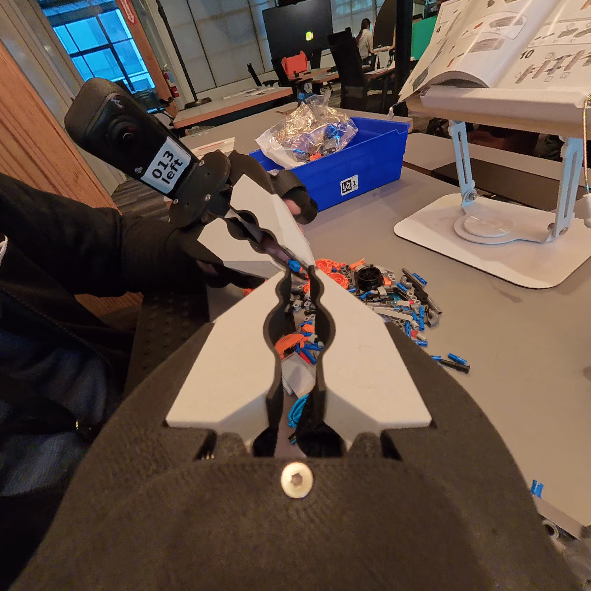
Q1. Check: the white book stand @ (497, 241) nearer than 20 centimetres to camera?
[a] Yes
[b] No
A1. b

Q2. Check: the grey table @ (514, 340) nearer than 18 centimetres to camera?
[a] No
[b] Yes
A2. a

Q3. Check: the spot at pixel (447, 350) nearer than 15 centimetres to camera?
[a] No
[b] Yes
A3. a

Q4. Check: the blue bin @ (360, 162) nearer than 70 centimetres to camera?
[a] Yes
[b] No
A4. a

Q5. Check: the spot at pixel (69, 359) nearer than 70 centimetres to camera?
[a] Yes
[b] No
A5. a

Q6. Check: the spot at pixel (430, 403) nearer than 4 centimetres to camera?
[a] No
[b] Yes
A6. a

